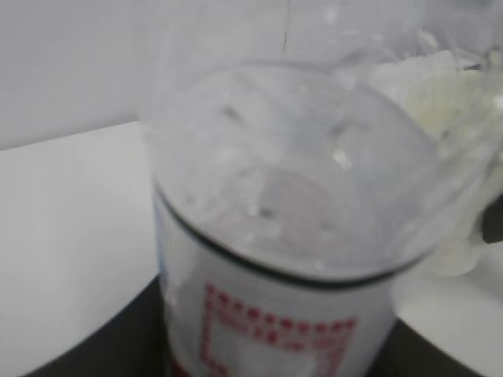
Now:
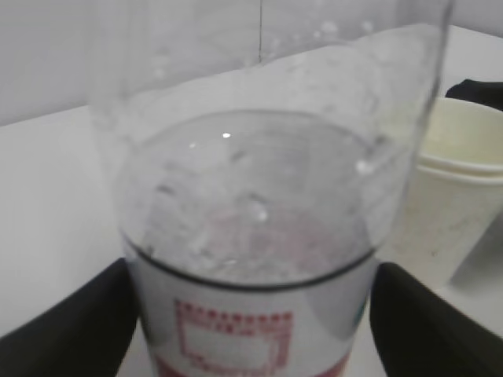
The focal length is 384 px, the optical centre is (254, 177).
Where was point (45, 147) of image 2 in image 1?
[77, 177]
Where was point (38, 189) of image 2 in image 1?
[70, 222]
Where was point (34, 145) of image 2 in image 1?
[67, 175]
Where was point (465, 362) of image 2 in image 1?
on the gripper
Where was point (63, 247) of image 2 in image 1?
[92, 283]
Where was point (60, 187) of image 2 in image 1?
[91, 220]
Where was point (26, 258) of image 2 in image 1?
[58, 294]
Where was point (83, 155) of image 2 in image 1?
[113, 186]
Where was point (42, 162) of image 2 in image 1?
[73, 194]
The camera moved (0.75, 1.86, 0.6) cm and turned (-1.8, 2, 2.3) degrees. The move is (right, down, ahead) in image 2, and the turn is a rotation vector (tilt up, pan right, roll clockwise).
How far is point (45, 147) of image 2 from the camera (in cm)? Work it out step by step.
Match in image 1: (77, 177)
Lens distortion: small
Without the rotation = (77, 177) rotated by (1.8, -2, -2.3) degrees = (60, 172)
Parallax in y = 172 − 147 = 25 px
Pixels from centre = 172 − 177 = -5 px
Depth = (focal length × move down − pixels from centre × move ahead) ÷ parallax = (384 × 1.86 − (-5) × 0.6) ÷ 25 = (714.24 − (-3)) ÷ 25 = 717.24 ÷ 25 = 28.7 cm
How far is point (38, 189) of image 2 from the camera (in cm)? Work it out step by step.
Match in image 1: (70, 222)
Lens distortion: small
Without the rotation = (70, 222) rotated by (1.8, -2, -2.3) degrees = (56, 218)
Parallax in y = 218 − 189 = 29 px
Pixels from centre = 218 − 177 = 41 px
Depth = (focal length × move down − pixels from centre × move ahead) ÷ parallax = (384 × 1.86 − 41 × 0.6) ÷ 29 = (714.24 − 24.6) ÷ 29 = 689.64 ÷ 29 = 23.8 cm
